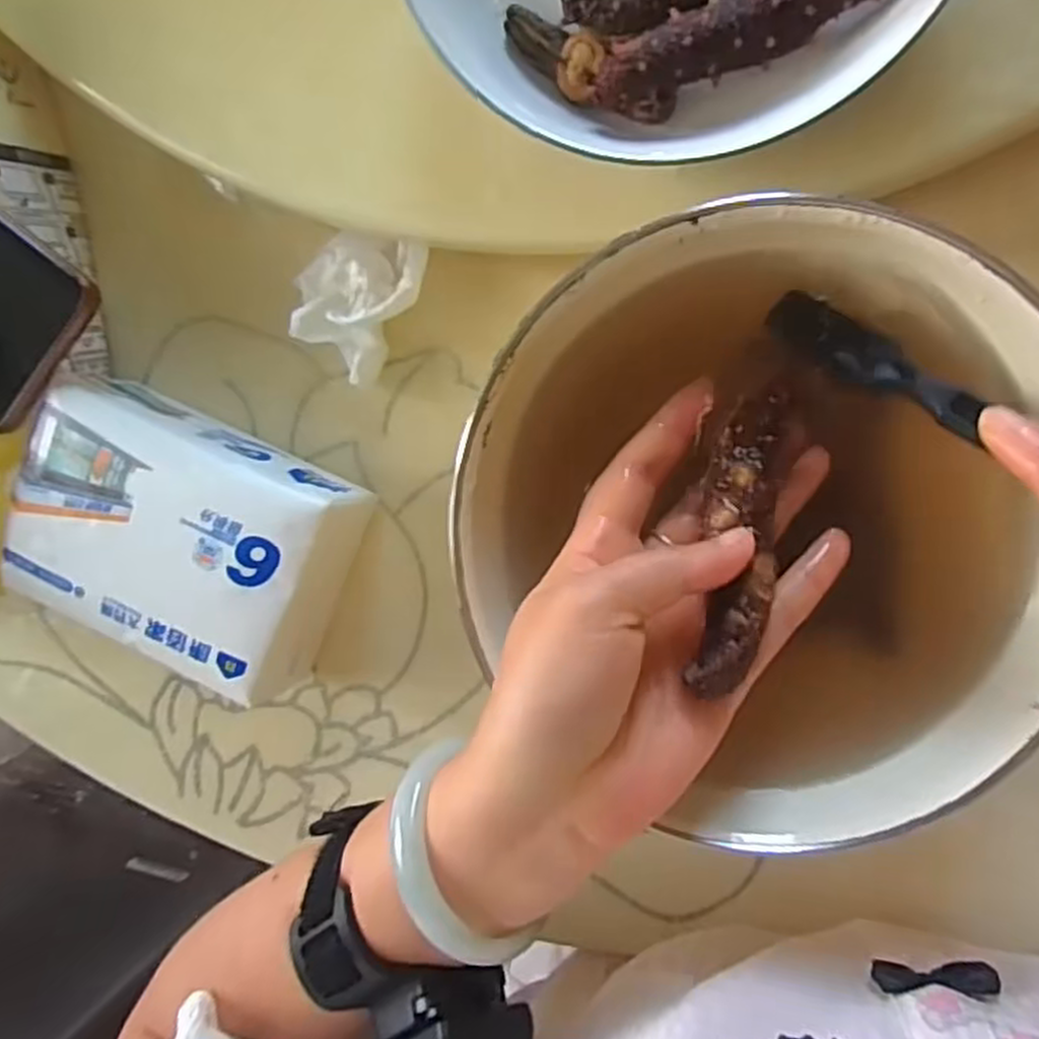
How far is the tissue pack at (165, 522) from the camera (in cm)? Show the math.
Opposite edges: (20, 465), (333, 612)
True span ≈ 14.8 cm
Span in the image = √((333 − 20)² + (612 − 465)²) = 346 px
Focal length ≈ 800 px
Distance from the camera = focal length × true span / span in the image = 800 × 14.8 / 346 = 34.2 cm
